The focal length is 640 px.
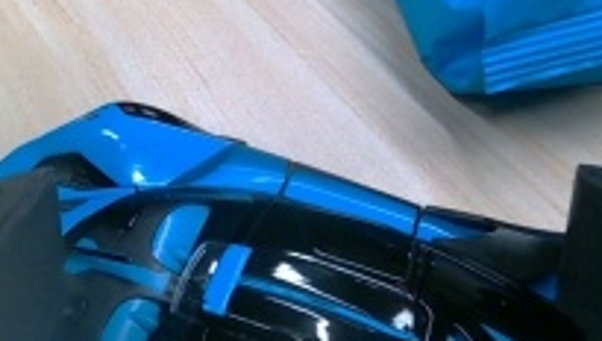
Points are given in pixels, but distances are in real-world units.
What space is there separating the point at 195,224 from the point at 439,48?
0.244 ft

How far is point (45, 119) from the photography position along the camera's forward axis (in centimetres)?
15.1

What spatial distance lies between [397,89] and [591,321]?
3.40 inches

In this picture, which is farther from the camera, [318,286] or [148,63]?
[148,63]

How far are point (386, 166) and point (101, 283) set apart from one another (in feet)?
0.244

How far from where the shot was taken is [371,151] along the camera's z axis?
0.491 feet

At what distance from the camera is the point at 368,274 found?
0.312 ft

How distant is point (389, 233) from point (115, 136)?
54 mm

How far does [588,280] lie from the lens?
3.40 inches

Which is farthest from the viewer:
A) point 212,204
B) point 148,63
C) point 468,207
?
point 148,63

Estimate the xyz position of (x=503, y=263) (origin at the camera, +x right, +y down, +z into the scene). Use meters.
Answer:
(0.032, 0.015, 0.103)

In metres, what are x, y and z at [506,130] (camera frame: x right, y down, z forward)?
(0.048, -0.009, 0.154)

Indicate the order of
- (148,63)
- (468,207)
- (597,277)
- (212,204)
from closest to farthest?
(597,277)
(212,204)
(468,207)
(148,63)

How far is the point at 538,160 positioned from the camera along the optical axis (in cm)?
15.0

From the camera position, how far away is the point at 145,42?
16.7 centimetres

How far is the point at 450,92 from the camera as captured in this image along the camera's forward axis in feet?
0.526

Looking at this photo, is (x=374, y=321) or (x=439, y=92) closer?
(x=374, y=321)

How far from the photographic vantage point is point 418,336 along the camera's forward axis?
8.8 cm

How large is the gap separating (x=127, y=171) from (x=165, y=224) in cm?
1.4

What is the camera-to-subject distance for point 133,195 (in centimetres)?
11.4

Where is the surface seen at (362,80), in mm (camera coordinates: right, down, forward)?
(15, -23, 162)

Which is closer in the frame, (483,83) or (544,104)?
(483,83)
